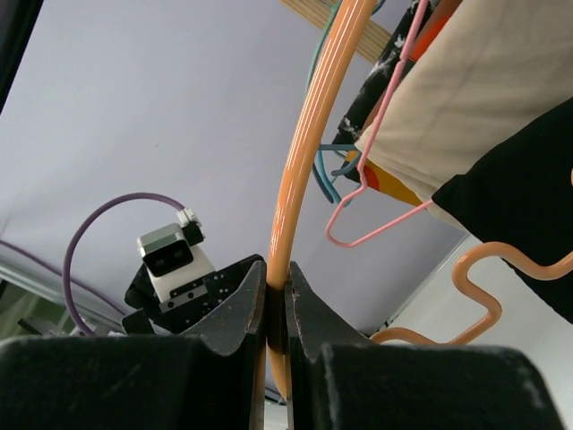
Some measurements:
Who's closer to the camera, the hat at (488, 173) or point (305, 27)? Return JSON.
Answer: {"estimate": null}
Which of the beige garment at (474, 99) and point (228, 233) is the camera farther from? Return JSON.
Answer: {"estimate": "point (228, 233)"}
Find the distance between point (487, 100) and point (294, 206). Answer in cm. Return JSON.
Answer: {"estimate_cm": 29.0}
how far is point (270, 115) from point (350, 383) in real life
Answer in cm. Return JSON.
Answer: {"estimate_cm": 70.2}
